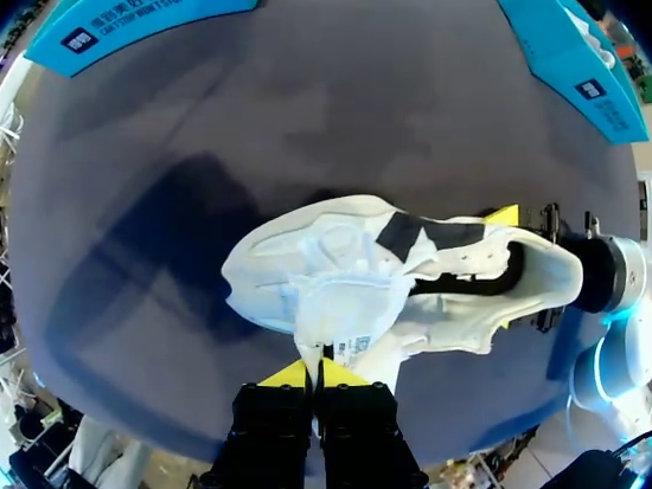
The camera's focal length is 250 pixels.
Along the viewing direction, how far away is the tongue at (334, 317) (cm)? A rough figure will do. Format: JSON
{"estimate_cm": 12}

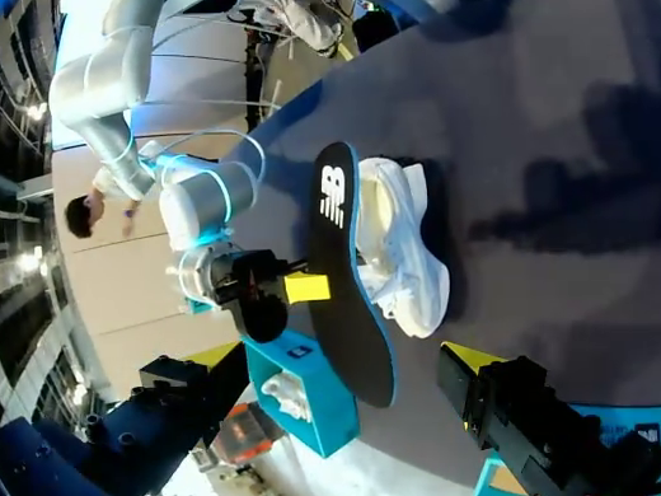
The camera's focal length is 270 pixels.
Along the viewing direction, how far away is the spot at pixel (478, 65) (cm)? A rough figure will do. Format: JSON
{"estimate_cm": 28}

